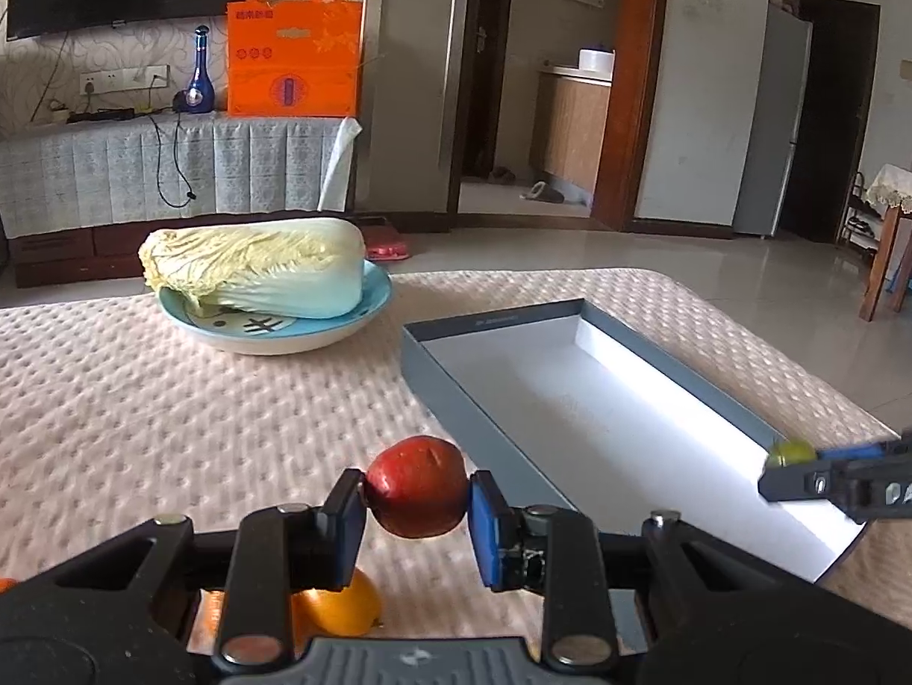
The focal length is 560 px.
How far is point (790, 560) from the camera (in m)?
0.260
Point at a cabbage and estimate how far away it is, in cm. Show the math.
Pixel: (292, 267)
Edge pixels: (251, 223), (251, 311)
Span in the image = 311 - 223 = 88 px
Real span ≈ 7.3 cm
Distance from the camera = focal length * real span / span in the image = 560 * 7.3 / 88 = 46.5 cm
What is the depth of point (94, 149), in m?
1.414
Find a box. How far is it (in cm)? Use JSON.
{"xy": [292, 51], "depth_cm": 146.5}
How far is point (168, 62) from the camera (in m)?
1.693
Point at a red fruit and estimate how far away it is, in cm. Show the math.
Pixel: (417, 486)
Edge pixels: (407, 438), (427, 537)
Span in the image = sqrt((427 - 407)^2 + (537 - 438)^2) = 101 px
Real span ≈ 2.8 cm
Distance from the camera = focal length * real span / span in the image = 560 * 2.8 / 101 = 15.5 cm
